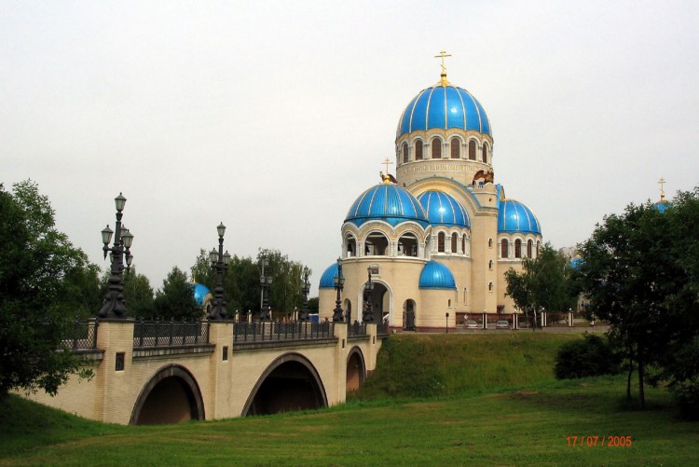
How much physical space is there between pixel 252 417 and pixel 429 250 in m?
29.5

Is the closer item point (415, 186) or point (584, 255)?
point (584, 255)

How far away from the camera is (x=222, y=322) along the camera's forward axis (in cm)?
2120

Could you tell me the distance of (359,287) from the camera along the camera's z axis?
4650 centimetres

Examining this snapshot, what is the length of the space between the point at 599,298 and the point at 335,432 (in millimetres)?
8275

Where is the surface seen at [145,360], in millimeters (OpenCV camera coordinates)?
(-4890, 3044, 17453)

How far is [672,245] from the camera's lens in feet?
59.2

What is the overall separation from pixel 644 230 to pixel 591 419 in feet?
16.6

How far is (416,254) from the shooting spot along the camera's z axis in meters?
49.0

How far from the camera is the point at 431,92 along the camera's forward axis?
182 feet

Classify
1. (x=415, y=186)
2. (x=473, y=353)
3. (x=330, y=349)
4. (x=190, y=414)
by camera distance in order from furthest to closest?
1. (x=415, y=186)
2. (x=473, y=353)
3. (x=330, y=349)
4. (x=190, y=414)

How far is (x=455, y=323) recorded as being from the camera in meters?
47.2

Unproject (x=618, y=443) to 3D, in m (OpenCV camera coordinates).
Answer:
(5.43, 4.24, 14.69)

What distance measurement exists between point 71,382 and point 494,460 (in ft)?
28.8

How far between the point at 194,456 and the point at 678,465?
8.12 m

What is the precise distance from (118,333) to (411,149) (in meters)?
40.9

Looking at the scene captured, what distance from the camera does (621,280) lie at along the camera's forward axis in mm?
19859

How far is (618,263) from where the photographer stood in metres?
19.9

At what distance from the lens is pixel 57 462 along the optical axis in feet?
38.1

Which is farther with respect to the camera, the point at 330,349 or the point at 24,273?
the point at 330,349

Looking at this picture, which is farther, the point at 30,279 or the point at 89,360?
the point at 89,360

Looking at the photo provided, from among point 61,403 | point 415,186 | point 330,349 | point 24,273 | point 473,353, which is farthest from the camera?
point 415,186

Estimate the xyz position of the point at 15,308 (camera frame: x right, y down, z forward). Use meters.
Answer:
(-5.26, 1.17, 11.45)
